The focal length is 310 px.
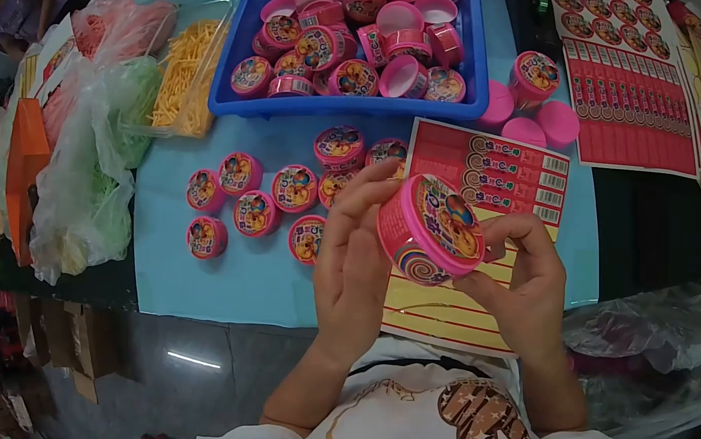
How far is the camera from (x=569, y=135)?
0.34 m

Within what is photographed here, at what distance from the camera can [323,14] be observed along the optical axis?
36.4 cm

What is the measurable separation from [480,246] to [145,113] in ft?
1.93

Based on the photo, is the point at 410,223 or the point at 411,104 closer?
the point at 410,223

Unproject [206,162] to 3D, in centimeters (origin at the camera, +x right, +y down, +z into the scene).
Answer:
(-24.3, -9.8, 48.0)

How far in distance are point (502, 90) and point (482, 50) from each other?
7.1cm

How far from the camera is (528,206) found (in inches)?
13.86

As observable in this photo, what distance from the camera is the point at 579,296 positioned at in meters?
0.34

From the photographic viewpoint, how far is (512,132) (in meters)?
0.36

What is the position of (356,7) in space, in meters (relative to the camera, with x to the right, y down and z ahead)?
(0.002, -0.317, 0.391)

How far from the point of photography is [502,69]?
1.281ft

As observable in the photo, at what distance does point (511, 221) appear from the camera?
7.13 inches

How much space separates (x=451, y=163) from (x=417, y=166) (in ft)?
0.14

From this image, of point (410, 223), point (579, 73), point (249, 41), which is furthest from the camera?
point (249, 41)

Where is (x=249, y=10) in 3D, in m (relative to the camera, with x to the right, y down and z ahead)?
(-0.171, -0.341, 0.408)

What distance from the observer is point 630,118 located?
0.32 meters

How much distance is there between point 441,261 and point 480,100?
25.8 cm

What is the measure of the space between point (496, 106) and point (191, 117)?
0.46 m

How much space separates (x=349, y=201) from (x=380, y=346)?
0.28 m

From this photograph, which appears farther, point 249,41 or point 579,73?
point 249,41

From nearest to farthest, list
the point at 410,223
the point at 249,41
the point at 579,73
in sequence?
the point at 410,223 → the point at 579,73 → the point at 249,41

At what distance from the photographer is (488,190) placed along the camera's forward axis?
1.197 feet
